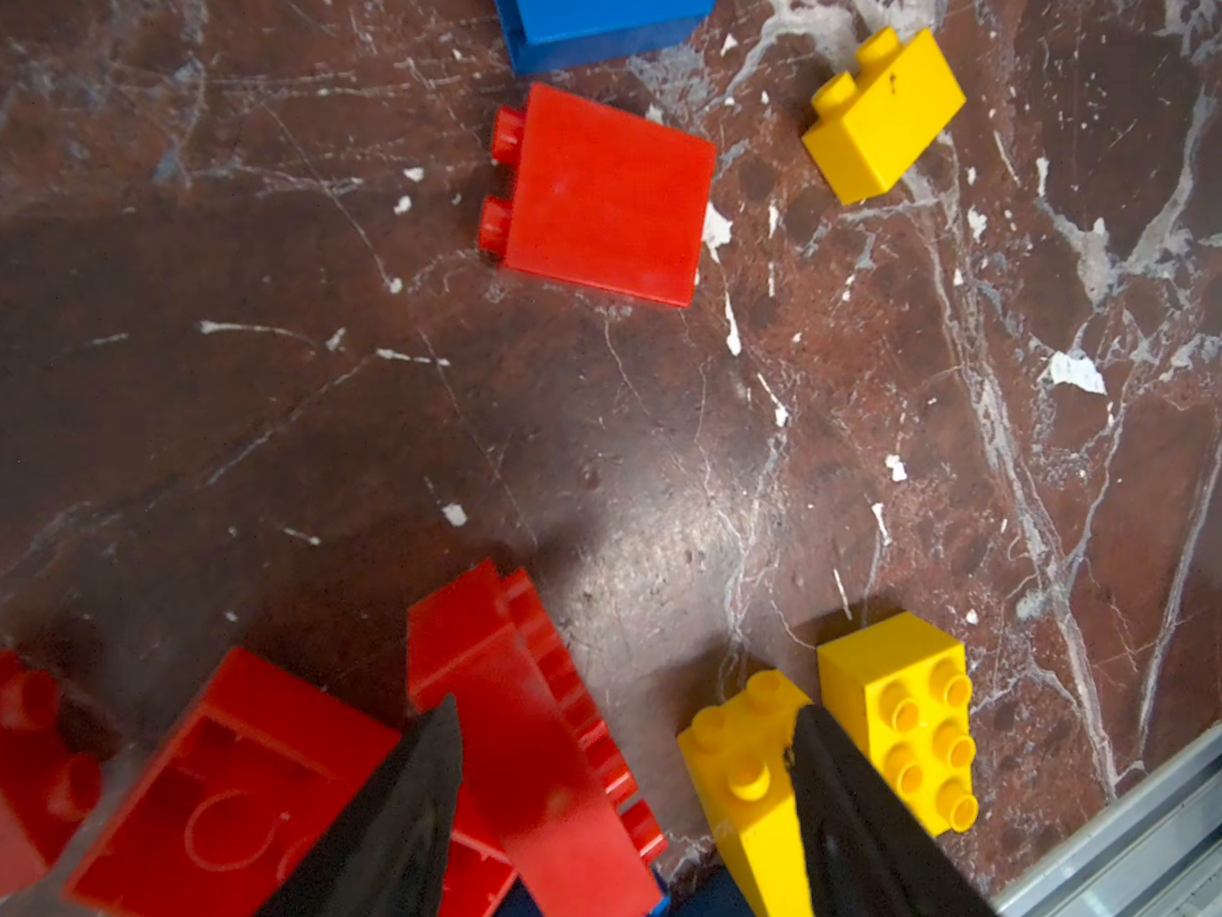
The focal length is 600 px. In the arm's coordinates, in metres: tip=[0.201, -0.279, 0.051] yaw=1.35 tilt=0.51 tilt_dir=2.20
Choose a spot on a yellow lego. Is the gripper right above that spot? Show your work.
Yellow lego: at (884, 115)
Where the gripper would land: (577, 671)
Offset right in the image ≈ 0.072 m
Offset up in the image ≈ 0.106 m
Image right, in the arm's axes = (cos(yaw), sin(yaw)) = (cos(1.35), sin(1.35)) = (0.219, 0.976)
Image up, in the arm's axes = (-sin(yaw), cos(yaw)) = (-0.976, 0.219)
Move = offset right × image right + offset up × image up = 0.072 × (0.219, 0.976) + 0.106 × (-0.976, 0.219) = (-0.088, 0.093) m
New position = tip + move = (0.201, -0.279) + (-0.088, 0.093) = (0.113, -0.186) m
Length of the move = √((-0.088)² + 0.093²) = 0.128 m
Lined up (within 0.02 m)? 0.128 ≥ 0.02, so no
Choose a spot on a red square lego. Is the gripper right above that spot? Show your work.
Red square lego: at (600, 222)
Where the gripper would land: (577, 671)
Offset right in the image ≈ 0.007 m
Offset up in the image ≈ 0.080 m
Image right, in the arm's axes = (cos(yaw), sin(yaw)) = (cos(1.35), sin(1.35)) = (0.219, 0.976)
Image up, in the arm's axes = (-sin(yaw), cos(yaw)) = (-0.976, 0.219)
Move = offset right × image right + offset up × image up = 0.007 × (0.219, 0.976) + 0.080 × (-0.976, 0.219) = (-0.077, 0.024) m
New position = tip + move = (0.201, -0.279) + (-0.077, 0.024) = (0.124, -0.255) m
Length of the move = √((-0.077)² + 0.024²) = 0.081 m
Lined up (within 0.02 m)? 0.081 ≥ 0.02, so no
